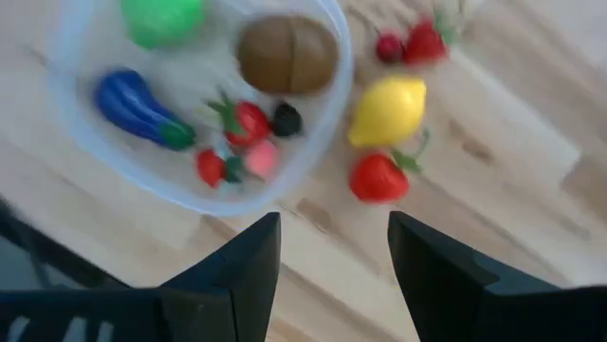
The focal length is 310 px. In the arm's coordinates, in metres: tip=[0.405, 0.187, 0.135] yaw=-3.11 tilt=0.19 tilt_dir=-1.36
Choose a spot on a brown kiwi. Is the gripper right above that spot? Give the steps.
Brown kiwi: at (287, 52)
Where the gripper would land: (327, 166)
Offset right in the image ≈ -0.026 m
Offset up in the image ≈ 0.077 m
Image right, in the arm's axes = (cos(yaw), sin(yaw)) = (cos(-3.11), sin(-3.11)) = (-1.000, -0.032)
Image up, in the arm's axes = (-sin(yaw), cos(yaw)) = (0.032, -1.000)
Move = offset right * image right + offset up * image up = -0.026 * (-1.000, -0.032) + 0.077 * (0.032, -1.000) = (0.028, -0.076) m
Target = tip + move = (0.405, 0.187) + (0.028, -0.076) = (0.433, 0.111) m
Length of the move = sqrt(0.028^2 + (-0.076)^2) = 0.081 m
Lined up (within 0.02 m)? 0.081 >= 0.02, so no
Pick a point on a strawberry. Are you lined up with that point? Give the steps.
Strawberry: at (377, 178)
Where the gripper would land: (327, 166)
Offset right in the image ≈ 0.034 m
Offset up in the image ≈ -0.003 m
Image right, in the arm's axes = (cos(yaw), sin(yaw)) = (cos(-3.11), sin(-3.11)) = (-1.000, -0.032)
Image up, in the arm's axes = (-sin(yaw), cos(yaw)) = (0.032, -1.000)
Move = offset right * image right + offset up * image up = 0.034 * (-1.000, -0.032) + (-0.003) * (0.032, -1.000) = (-0.034, 0.002) m
Target = tip + move = (0.405, 0.187) + (-0.034, 0.002) = (0.371, 0.189) m
Length of the move = sqrt((-0.034)^2 + 0.002^2) = 0.034 m
Lined up (within 0.02 m)? 0.034 >= 0.02, so no
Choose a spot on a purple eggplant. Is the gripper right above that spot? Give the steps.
Purple eggplant: at (133, 107)
Where the gripper would land: (327, 166)
Offset right in the image ≈ -0.133 m
Offset up in the image ≈ 0.045 m
Image right, in the arm's axes = (cos(yaw), sin(yaw)) = (cos(-3.11), sin(-3.11)) = (-1.000, -0.032)
Image up, in the arm's axes = (-sin(yaw), cos(yaw)) = (0.032, -1.000)
Move = offset right * image right + offset up * image up = -0.133 * (-1.000, -0.032) + 0.045 * (0.032, -1.000) = (0.134, -0.041) m
Target = tip + move = (0.405, 0.187) + (0.134, -0.041) = (0.539, 0.146) m
Length of the move = sqrt(0.134^2 + (-0.041)^2) = 0.140 m
Lined up (within 0.02 m)? 0.140 >= 0.02, so no
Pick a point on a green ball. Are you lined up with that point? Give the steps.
Green ball: at (162, 17)
Where the gripper would land: (327, 166)
Offset right in the image ≈ -0.102 m
Offset up in the image ≈ 0.098 m
Image right, in the arm's axes = (cos(yaw), sin(yaw)) = (cos(-3.11), sin(-3.11)) = (-1.000, -0.032)
Image up, in the arm's axes = (-sin(yaw), cos(yaw)) = (0.032, -1.000)
Move = offset right * image right + offset up * image up = -0.102 * (-1.000, -0.032) + 0.098 * (0.032, -1.000) = (0.105, -0.095) m
Target = tip + move = (0.405, 0.187) + (0.105, -0.095) = (0.510, 0.092) m
Length of the move = sqrt(0.105^2 + (-0.095)^2) = 0.142 m
Lined up (within 0.02 m)? 0.142 >= 0.02, so no
